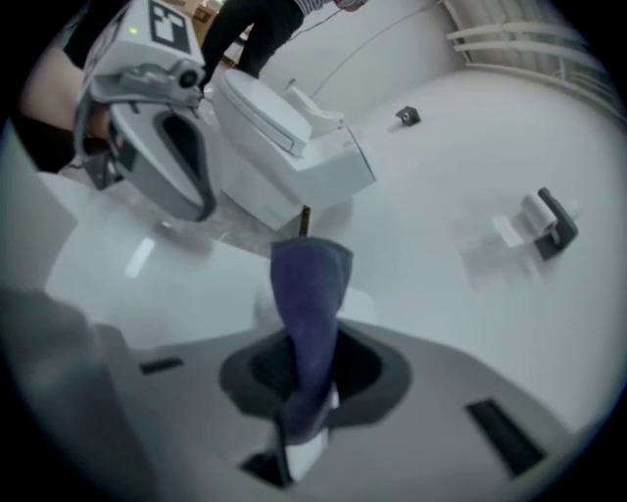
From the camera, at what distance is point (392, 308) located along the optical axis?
1.385 feet

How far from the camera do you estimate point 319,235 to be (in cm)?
87.3

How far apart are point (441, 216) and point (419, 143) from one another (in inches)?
23.06

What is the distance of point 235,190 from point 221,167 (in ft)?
0.443

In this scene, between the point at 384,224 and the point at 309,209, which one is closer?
the point at 384,224

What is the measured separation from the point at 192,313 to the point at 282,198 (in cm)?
68.6

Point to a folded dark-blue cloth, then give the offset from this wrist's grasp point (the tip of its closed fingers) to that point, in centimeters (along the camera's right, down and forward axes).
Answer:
[309, 294], offset (0.3, -2.4, -2.0)

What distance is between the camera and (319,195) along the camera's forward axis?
593 millimetres

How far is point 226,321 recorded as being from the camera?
0.365 feet

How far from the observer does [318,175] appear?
20.50 inches

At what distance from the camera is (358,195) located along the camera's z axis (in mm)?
825

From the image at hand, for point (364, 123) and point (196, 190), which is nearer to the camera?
point (196, 190)

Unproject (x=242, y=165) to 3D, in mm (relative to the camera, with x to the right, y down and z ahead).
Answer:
(-326, -364, 573)

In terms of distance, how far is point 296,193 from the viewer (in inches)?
23.23

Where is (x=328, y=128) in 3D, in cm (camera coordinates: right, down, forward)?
(12.5, -112.9, 119.6)

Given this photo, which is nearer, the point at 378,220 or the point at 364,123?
the point at 378,220

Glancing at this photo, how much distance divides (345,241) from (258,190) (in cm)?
49.8

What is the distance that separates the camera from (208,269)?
0.116 m
